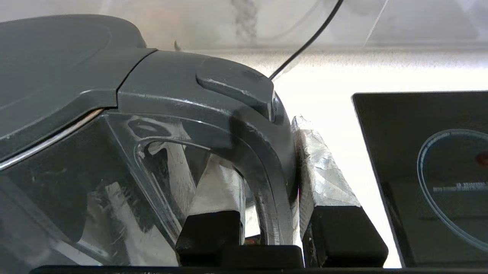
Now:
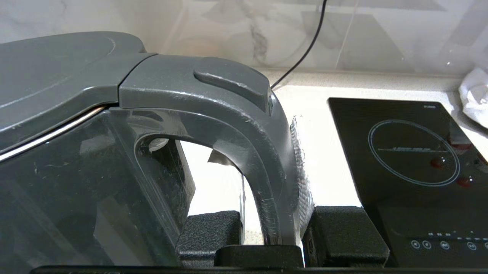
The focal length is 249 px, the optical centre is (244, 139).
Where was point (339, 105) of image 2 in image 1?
[369, 101]
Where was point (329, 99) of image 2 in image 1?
[355, 95]
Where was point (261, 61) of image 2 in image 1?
[249, 37]
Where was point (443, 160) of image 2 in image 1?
out of view
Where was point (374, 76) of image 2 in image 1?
[423, 52]
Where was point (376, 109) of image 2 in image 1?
[425, 108]
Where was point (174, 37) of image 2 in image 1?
[100, 11]
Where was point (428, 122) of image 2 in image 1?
out of view
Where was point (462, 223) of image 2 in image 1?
out of view
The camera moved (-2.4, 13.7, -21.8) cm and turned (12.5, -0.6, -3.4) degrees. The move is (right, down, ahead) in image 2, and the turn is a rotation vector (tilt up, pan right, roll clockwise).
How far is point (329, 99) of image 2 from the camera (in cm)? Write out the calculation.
In image 1: (355, 95)
Lens distortion: small
With the camera's turn undone = (355, 95) rotated by (-12.5, 0.6, 3.4) degrees = (358, 156)
Disparity in y = 156 - 99 = 57 px
Pixels from centre = 156 - 139 = 17 px
Depth = (focal length * move down - pixels from centre * move ahead) / disparity = (249 * 13.7 - 17 * (-21.8)) / 57 = (3411.3 - (-370.6)) / 57 = 3781.9 / 57 = 66.3 cm
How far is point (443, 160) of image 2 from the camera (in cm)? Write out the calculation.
In image 1: out of view, so can't triangulate
Depth ≈ 53.4 cm
